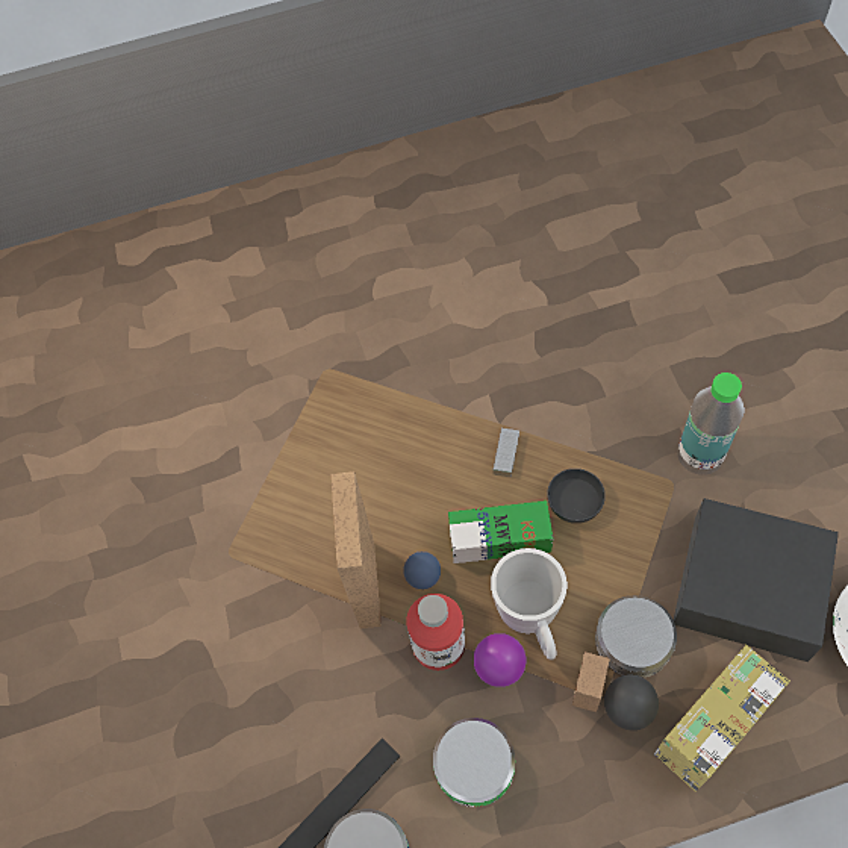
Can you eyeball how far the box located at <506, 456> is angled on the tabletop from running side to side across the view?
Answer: 78°
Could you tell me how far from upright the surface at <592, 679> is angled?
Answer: 90°
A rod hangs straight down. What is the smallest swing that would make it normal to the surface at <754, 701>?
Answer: 0°
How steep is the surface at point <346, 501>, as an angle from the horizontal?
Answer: 0°
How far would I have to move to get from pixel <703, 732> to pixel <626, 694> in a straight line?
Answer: 85 millimeters
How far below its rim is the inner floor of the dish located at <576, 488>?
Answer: 17 millimeters
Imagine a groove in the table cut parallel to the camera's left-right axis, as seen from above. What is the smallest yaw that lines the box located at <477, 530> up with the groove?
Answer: 6°
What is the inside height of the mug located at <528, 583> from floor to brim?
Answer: 68 millimeters
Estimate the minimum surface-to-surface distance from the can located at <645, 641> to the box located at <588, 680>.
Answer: 7 millimeters
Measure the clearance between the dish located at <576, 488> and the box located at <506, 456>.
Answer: 48 millimeters
